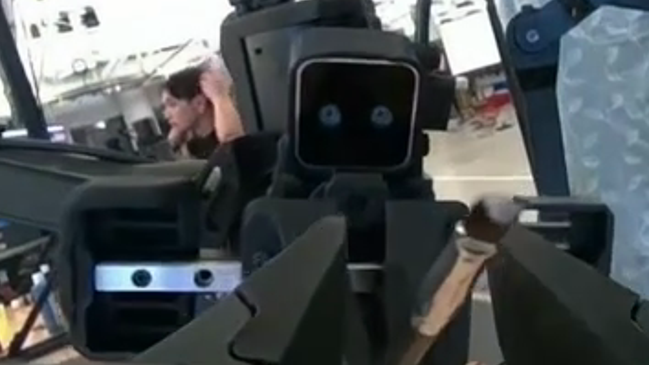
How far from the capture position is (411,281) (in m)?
0.18

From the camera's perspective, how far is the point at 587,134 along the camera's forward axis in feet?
6.96

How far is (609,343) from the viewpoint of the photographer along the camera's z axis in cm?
6.5

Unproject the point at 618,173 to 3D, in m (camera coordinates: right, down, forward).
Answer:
(1.072, -0.033, 2.080)

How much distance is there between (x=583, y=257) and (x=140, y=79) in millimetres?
4936

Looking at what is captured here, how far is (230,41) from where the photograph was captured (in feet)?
0.96

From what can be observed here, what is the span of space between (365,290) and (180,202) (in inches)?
2.99

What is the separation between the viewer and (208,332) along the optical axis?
6.7cm

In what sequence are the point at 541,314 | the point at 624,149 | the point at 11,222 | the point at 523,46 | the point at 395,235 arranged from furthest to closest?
1. the point at 624,149
2. the point at 523,46
3. the point at 11,222
4. the point at 395,235
5. the point at 541,314

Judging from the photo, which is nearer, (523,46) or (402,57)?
(402,57)

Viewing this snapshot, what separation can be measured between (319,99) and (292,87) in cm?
1.1

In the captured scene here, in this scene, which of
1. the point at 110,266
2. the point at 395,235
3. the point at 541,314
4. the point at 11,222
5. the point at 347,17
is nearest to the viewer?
the point at 541,314

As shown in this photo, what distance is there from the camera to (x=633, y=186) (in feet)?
6.74

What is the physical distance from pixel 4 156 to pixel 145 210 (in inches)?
7.10

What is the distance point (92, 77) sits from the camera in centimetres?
477.5

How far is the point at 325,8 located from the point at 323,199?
4.15 inches

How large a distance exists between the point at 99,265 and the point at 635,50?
6.820 feet

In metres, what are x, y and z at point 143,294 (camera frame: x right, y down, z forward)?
(-0.061, 0.038, 0.210)

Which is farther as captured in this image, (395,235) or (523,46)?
(523,46)

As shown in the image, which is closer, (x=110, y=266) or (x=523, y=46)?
(x=110, y=266)

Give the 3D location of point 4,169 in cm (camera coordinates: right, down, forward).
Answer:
(-17.5, -0.8, 33.9)

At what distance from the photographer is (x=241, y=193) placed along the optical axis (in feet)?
0.87

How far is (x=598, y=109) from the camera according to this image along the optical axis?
205.8 cm
